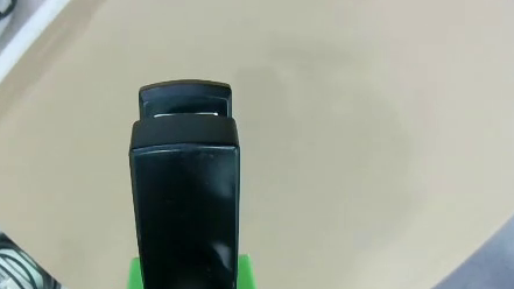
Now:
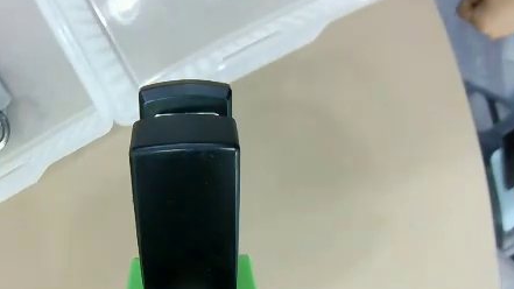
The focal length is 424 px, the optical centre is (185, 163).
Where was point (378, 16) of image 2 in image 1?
out of view
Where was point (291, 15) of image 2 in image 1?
out of view
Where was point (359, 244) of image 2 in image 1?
[394, 44]
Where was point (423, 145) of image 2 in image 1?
out of view
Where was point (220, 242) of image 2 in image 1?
on the gripper
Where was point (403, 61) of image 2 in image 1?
out of view
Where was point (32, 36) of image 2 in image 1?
out of view
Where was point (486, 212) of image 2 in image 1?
out of view
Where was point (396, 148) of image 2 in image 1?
out of view
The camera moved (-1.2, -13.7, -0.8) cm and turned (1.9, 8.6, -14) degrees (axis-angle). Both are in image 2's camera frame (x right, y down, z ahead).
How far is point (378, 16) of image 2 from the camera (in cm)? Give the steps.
In image 1: out of view, so can't triangulate
Estimated depth ≈ 33.0 cm
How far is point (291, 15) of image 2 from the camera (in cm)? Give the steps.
In image 1: out of view, so can't triangulate
Estimated depth ≈ 31.5 cm
